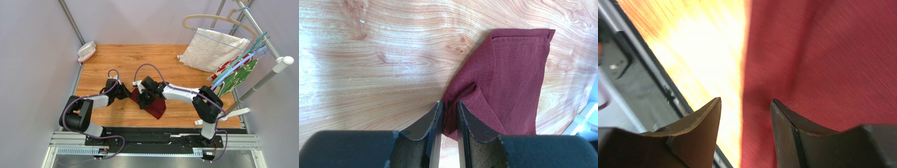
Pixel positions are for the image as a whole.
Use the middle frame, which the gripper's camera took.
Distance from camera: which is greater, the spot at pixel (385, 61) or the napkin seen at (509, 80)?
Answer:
the napkin seen at (509, 80)
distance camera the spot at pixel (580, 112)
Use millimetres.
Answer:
565 millimetres
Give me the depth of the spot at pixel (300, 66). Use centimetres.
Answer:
8.7 centimetres
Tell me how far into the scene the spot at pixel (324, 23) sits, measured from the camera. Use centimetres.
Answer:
8.8 centimetres
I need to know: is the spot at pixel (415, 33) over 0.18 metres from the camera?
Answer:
no
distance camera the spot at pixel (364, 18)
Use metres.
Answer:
0.099 metres
